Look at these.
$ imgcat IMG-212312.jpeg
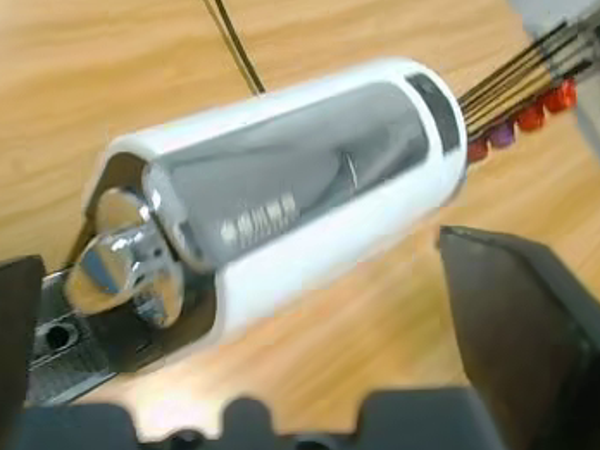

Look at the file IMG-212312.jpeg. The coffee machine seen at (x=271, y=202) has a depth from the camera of twenty-two centimetres.
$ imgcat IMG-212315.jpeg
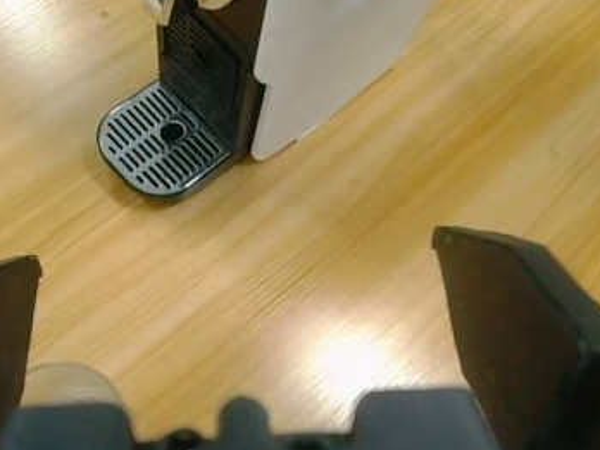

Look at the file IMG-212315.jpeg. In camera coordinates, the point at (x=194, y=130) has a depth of thirty-nine centimetres.
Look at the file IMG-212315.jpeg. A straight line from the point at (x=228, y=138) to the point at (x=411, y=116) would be eighteen centimetres long.
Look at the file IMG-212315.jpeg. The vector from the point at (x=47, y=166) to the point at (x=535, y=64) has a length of forty-five centimetres.
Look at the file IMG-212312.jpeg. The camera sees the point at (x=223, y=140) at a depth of twenty-two centimetres.
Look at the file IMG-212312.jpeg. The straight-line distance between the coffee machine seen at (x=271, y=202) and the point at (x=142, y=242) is six centimetres.
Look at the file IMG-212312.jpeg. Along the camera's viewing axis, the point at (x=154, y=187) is twenty centimetres out.
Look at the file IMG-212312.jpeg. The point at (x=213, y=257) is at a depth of twenty centimetres.
